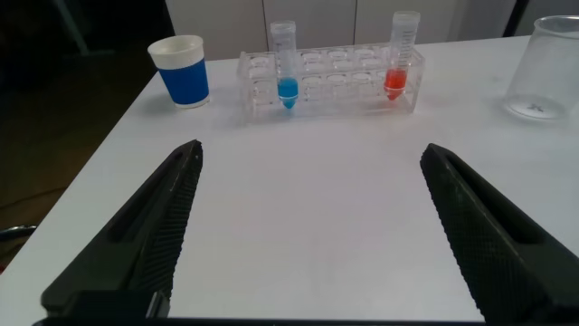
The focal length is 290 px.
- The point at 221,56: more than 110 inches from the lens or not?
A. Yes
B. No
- B
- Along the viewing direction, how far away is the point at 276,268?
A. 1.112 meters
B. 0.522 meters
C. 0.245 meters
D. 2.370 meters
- C
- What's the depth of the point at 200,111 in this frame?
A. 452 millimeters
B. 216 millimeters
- A
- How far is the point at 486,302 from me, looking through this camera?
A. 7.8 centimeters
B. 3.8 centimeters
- A
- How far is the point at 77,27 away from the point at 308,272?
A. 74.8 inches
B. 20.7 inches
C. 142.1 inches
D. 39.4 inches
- C
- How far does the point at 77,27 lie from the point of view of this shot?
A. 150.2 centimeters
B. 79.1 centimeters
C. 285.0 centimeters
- C
